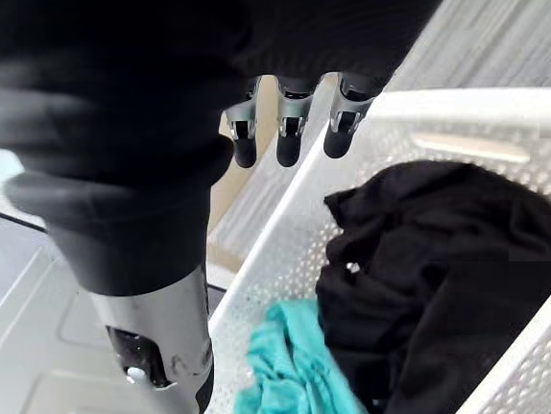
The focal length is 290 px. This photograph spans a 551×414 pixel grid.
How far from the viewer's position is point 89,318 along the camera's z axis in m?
0.457

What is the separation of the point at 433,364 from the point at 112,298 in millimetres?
236

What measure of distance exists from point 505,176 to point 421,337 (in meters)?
0.146

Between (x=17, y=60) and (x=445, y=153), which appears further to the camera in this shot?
(x=445, y=153)

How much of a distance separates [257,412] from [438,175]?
1.040 ft

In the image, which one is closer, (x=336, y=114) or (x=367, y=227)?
(x=336, y=114)

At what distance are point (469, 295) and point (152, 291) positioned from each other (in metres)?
0.236

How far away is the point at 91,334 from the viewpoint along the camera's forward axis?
1.425 ft

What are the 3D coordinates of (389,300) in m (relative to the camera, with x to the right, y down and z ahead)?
(0.105, 0.087, 0.273)

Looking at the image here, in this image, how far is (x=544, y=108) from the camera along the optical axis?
0.190 metres

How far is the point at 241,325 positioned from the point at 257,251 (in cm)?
10.4

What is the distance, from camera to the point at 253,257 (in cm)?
33.6

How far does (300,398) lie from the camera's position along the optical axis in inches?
11.95

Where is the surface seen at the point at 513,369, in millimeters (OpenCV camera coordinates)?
(116, 80, 144)

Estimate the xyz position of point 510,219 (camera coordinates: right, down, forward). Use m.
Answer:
(0.176, 0.010, 0.231)

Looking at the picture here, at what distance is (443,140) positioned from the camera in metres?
0.277

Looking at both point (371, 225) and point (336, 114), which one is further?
point (371, 225)

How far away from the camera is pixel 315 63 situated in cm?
6.3

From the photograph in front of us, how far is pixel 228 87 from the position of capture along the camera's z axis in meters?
0.052

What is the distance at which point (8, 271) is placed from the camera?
1.611 ft

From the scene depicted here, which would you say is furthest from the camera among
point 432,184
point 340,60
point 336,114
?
point 432,184

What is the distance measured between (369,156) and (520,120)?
6.45 inches

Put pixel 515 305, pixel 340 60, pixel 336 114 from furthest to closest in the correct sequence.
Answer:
pixel 515 305 → pixel 336 114 → pixel 340 60
